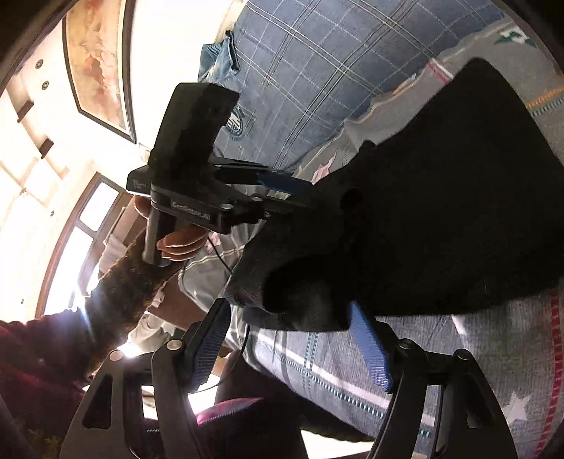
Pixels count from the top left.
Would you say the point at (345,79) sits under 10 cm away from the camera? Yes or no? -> No.
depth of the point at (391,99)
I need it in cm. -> The point at (391,99) sits about 23.5 cm away.
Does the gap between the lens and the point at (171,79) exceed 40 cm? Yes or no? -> Yes.
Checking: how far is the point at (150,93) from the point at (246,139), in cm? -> Just about 94.4 cm.
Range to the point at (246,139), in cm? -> It's roughly 65.3 cm from the lens.
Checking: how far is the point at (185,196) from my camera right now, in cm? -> Around 11.2 cm.
